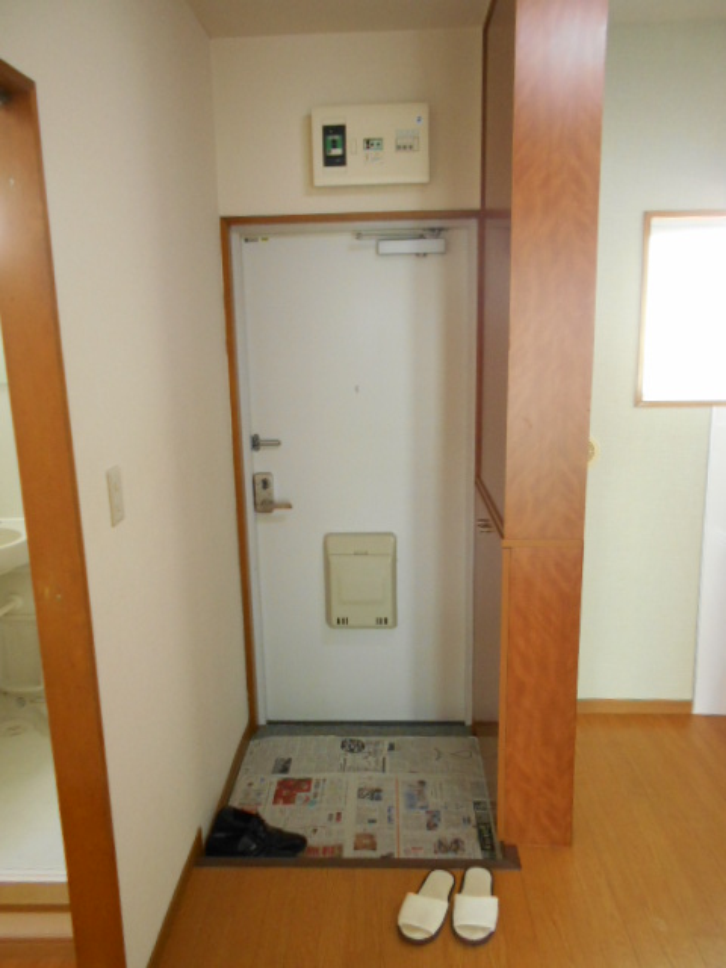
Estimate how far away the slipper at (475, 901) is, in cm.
191.5
